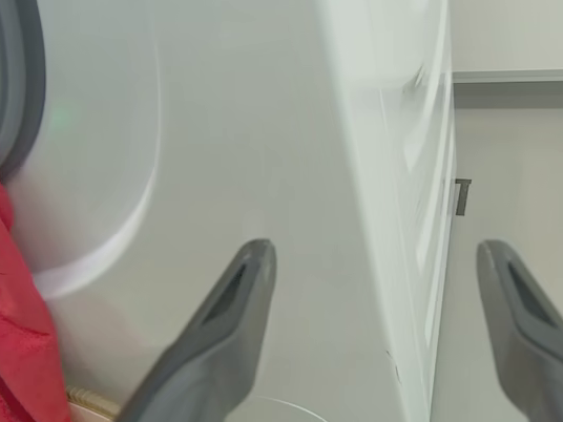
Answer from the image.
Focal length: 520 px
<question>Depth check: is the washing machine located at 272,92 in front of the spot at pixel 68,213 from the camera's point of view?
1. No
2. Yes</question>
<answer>2</answer>
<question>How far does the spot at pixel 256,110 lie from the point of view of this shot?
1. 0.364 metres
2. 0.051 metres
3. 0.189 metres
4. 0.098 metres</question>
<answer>3</answer>
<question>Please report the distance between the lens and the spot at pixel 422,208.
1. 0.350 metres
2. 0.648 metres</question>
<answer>1</answer>
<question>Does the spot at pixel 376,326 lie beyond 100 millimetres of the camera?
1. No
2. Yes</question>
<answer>2</answer>
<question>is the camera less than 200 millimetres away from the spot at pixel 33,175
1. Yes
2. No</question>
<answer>2</answer>
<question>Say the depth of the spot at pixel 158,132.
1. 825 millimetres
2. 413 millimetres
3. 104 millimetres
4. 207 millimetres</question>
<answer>4</answer>
